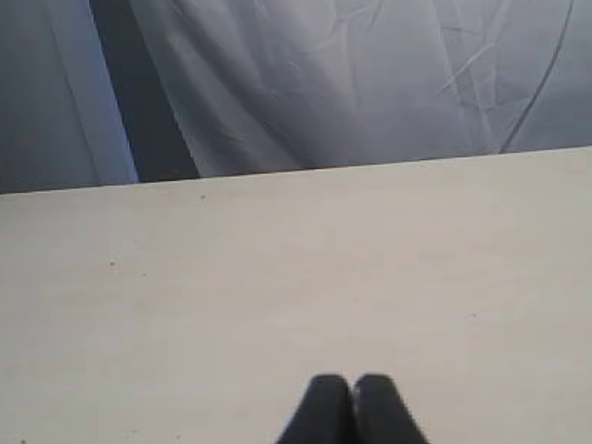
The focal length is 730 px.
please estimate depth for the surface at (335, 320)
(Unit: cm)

46.8 cm

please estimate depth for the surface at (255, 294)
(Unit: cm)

50.8 cm

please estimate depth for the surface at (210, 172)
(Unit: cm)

98.8 cm

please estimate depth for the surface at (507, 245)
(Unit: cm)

51.9 cm

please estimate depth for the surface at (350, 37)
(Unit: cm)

78.2 cm

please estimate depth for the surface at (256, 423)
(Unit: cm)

39.4 cm

